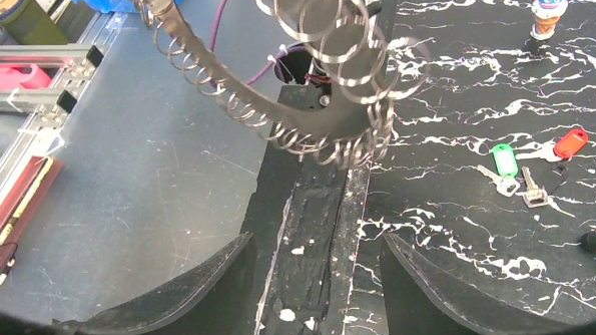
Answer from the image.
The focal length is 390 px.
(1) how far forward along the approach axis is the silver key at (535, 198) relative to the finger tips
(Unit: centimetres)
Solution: 20.5cm ahead.
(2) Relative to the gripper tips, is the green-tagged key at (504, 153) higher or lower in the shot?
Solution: The green-tagged key at (504, 153) is higher in the shot.
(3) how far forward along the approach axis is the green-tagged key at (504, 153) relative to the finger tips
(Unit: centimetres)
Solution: 26.8cm ahead.
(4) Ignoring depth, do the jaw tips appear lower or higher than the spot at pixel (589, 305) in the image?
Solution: The jaw tips are higher in the image.
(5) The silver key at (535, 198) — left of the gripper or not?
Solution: No
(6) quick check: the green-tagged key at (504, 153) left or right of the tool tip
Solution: From what I can see, right.
